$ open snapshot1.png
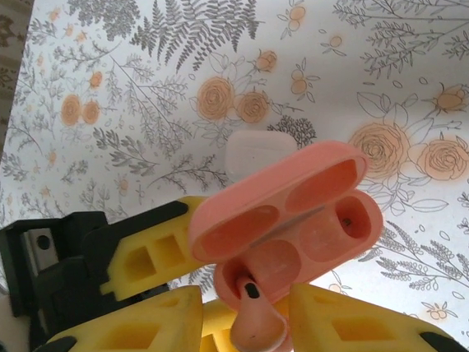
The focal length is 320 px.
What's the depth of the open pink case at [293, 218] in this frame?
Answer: 4.0 in
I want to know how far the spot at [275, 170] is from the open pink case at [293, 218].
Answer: 0.7 in
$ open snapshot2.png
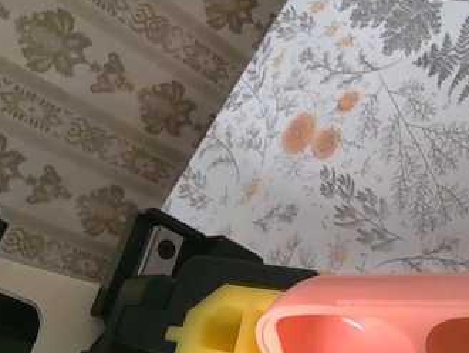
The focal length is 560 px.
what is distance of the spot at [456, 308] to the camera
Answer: 3.1 in
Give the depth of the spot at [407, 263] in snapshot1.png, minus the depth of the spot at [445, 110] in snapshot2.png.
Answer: -6.6 in
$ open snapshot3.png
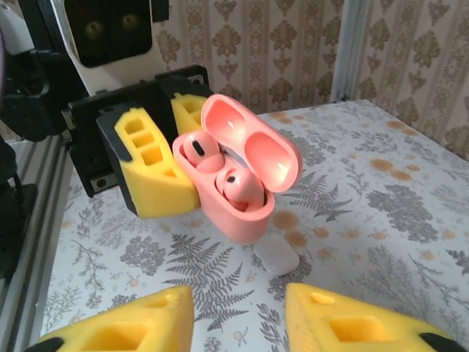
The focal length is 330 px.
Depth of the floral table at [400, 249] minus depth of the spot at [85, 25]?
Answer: 10.9 in
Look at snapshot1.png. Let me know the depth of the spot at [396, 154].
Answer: 8.5 in
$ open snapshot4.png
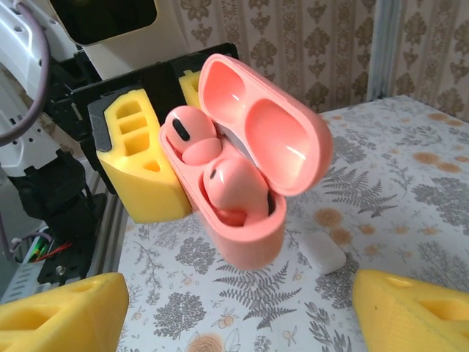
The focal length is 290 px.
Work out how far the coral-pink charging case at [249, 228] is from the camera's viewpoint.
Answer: 2.9 in
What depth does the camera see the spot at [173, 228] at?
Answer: 18.4 in
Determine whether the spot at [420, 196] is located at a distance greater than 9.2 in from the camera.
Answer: Yes
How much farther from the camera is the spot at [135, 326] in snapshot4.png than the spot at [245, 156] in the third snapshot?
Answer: 7.5 in
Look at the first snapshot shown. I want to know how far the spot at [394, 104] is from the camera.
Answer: 8.6 in
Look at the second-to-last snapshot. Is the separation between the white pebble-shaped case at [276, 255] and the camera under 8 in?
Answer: No
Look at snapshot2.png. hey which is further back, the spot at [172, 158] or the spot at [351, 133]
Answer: The spot at [172, 158]
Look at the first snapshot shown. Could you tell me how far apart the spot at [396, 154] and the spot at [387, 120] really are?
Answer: 1.0 in
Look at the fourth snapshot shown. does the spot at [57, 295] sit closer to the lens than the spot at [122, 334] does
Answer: Yes
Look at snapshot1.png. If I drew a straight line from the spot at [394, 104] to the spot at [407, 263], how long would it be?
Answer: 4.2 in
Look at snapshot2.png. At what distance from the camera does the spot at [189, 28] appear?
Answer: 26.0 in
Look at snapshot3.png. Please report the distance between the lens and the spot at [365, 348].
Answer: 2.3 in
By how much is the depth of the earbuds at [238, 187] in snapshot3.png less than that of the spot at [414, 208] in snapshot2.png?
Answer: 9.1 in
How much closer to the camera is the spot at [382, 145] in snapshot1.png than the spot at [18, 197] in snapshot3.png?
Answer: 10.7 in
